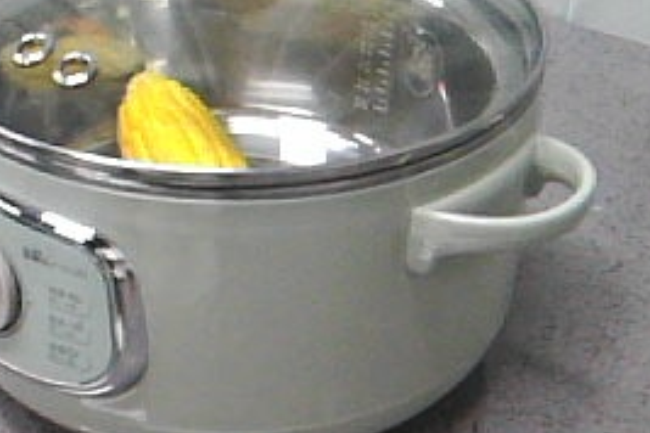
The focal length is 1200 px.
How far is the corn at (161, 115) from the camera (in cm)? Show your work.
Real size ≈ 4.7 cm
Opposite edges: (117, 111), (224, 122)
Size in the image = √((224 - 117)² + (122 - 111)²) = 108 px
Depth = focal length · real size / size in the image = 1200 · 4.7 / 108 = 52.2 cm
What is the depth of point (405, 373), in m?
0.439
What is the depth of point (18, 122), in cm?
46.5
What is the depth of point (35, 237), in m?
0.398
